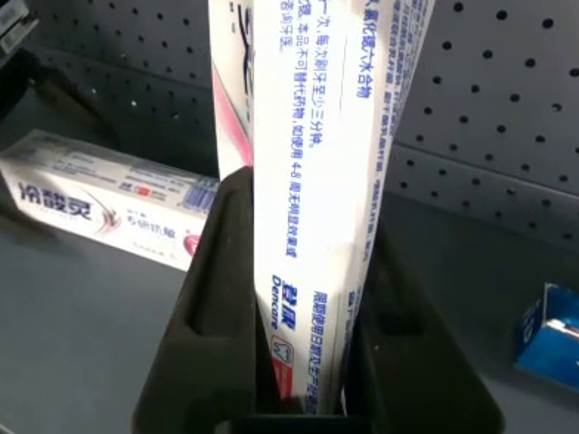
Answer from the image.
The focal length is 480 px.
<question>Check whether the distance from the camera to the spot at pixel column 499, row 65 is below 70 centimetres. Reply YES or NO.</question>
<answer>YES</answer>
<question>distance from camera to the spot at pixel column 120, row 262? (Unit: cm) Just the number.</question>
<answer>36.8</answer>
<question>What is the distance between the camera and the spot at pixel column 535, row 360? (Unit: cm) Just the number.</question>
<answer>31.6</answer>
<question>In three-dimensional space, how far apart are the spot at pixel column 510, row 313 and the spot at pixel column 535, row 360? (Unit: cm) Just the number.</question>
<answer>3.8</answer>
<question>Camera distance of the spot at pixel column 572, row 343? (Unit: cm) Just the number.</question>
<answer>30.1</answer>
